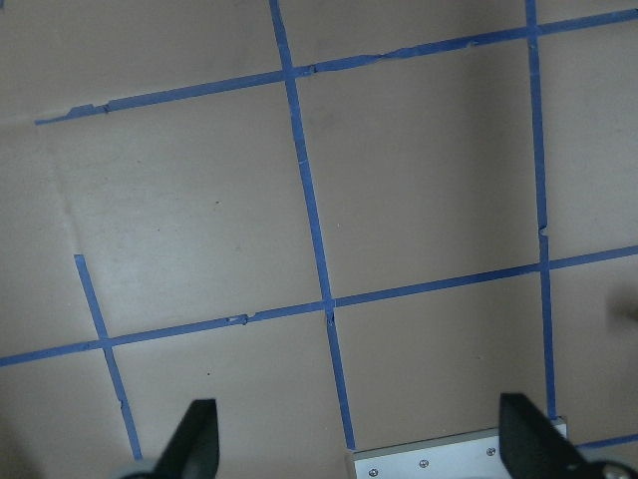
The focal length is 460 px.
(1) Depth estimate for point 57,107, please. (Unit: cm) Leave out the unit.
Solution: 44.9
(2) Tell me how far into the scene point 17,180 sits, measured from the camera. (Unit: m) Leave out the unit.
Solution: 0.465
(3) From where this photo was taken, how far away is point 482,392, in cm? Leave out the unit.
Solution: 54.5
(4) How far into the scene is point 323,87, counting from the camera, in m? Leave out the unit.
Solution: 0.454
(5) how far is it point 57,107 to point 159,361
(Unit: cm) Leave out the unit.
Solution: 28.5
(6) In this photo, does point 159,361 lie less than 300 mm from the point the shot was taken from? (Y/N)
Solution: N
